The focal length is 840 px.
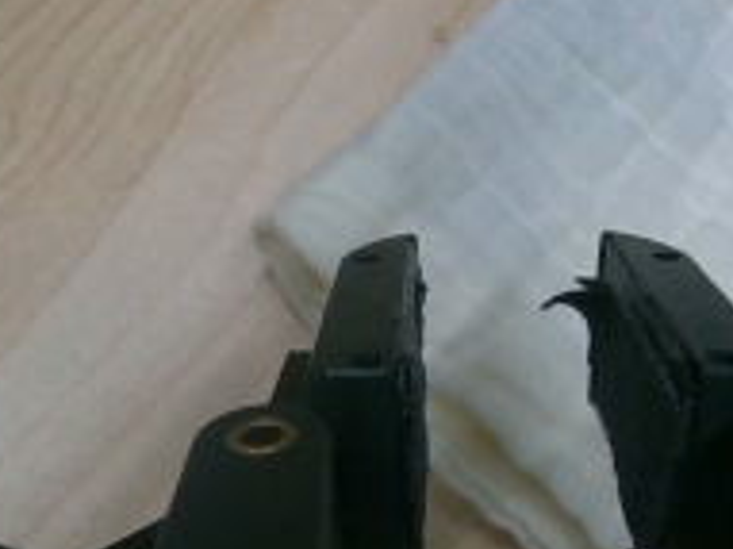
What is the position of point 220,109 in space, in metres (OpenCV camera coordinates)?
(-0.026, -0.029, 0.155)

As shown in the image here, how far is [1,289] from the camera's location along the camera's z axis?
0.142 metres

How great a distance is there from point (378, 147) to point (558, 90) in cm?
3.6

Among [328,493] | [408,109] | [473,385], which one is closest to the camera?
[328,493]

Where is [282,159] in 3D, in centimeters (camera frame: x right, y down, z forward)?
(-1.4, -2.0, 15.1)

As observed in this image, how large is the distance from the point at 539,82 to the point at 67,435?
102 millimetres

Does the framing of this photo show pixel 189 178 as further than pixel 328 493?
Yes

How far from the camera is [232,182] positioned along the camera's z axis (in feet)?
0.489

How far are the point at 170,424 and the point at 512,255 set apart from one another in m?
0.063

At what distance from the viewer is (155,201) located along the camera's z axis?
148 mm

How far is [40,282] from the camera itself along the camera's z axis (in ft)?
0.467

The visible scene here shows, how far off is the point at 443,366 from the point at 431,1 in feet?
0.241

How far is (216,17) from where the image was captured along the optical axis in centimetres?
16.2

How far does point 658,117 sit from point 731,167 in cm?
1.6

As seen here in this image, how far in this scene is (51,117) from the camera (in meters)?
0.154

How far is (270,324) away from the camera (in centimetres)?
13.9

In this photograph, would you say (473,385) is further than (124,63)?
No

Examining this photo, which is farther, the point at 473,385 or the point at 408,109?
the point at 408,109

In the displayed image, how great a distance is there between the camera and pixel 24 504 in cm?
12.8

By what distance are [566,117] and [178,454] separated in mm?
90

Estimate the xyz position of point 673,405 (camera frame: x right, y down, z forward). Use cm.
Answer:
(3.0, 1.3, 7.8)

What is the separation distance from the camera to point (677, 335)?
8.1 cm

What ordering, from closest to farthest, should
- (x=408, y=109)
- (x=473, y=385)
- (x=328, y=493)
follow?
(x=328, y=493) < (x=473, y=385) < (x=408, y=109)
